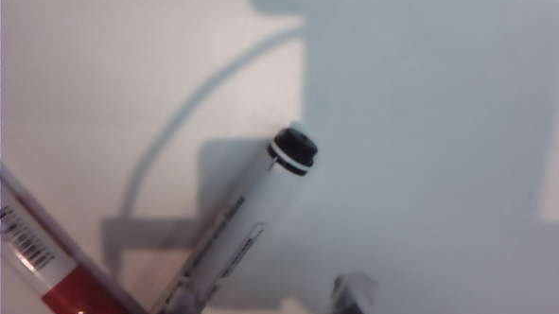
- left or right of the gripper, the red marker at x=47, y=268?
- left
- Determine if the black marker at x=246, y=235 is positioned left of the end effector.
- yes
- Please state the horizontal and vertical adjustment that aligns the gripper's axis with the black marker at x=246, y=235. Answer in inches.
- left 0.5 in; down 1.0 in
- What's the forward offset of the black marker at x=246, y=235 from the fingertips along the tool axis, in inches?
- 1.5 in
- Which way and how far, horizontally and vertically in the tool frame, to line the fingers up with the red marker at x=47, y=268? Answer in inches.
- left 3.2 in; down 1.6 in
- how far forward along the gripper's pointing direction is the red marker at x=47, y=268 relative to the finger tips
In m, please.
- 0.035 m
